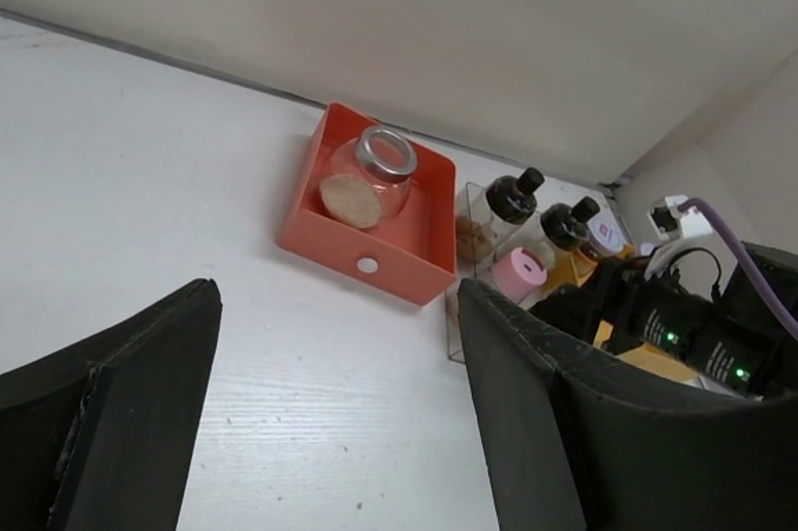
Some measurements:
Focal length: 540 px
### How far left/right must the TCP travel to sit in line with the red tray at x=369, y=253? I need it in inches.
0.7 inches to the right

### How far in front of the end effector tip, along its axis, is the red tray at x=369, y=253?
A) 5.9 inches
B) 3.6 inches
C) 16.3 inches
D) 9.8 inches
D

